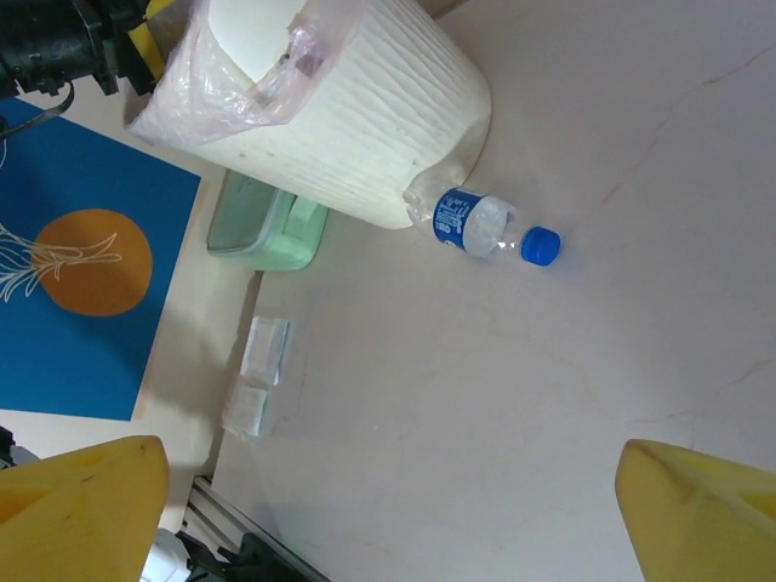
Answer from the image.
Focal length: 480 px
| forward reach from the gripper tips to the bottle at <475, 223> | 334 mm |
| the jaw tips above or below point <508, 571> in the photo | above |
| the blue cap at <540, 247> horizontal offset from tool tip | right by 121 mm |
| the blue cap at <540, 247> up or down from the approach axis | down |
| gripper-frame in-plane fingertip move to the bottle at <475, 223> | right by 75 mm / down by 64 mm |
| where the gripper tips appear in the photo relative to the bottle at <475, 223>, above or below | below |
